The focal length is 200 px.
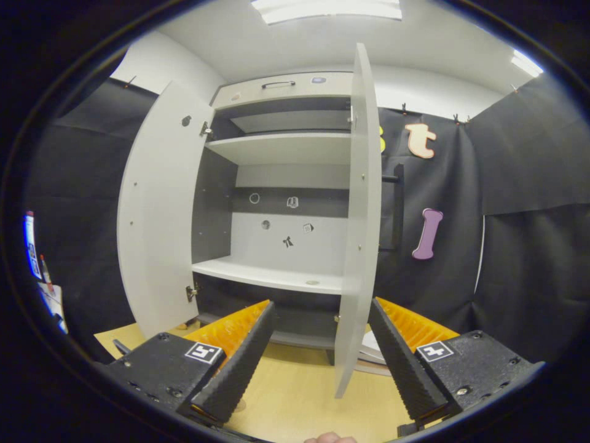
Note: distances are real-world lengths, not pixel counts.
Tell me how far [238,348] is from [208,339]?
0.79 inches

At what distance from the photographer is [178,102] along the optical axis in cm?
36.9

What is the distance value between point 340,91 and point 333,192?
414mm

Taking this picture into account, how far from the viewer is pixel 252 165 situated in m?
0.798

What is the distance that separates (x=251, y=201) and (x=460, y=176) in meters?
1.092

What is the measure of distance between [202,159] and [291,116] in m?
0.348

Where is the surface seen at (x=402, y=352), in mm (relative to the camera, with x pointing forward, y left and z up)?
(65, -50, -73)

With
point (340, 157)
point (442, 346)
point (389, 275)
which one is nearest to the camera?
point (442, 346)

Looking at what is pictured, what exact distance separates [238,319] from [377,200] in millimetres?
174

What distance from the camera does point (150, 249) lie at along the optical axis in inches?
15.52

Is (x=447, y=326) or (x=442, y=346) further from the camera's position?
(x=447, y=326)

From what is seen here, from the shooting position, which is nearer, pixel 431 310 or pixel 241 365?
pixel 241 365

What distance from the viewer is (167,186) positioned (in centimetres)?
43.7

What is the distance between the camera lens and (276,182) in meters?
0.775

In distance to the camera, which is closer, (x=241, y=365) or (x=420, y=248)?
(x=241, y=365)

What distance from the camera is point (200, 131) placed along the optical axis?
1.667 ft

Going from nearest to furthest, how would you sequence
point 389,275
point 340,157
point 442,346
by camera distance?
point 442,346 < point 340,157 < point 389,275

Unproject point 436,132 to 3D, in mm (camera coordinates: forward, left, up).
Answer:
(828, -816, 616)

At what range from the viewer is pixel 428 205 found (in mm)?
808

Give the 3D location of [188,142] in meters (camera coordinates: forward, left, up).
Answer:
(0.477, 0.319, 0.262)

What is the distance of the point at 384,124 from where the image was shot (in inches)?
36.54

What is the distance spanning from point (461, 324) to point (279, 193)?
4.283ft

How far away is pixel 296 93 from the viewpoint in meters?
0.481
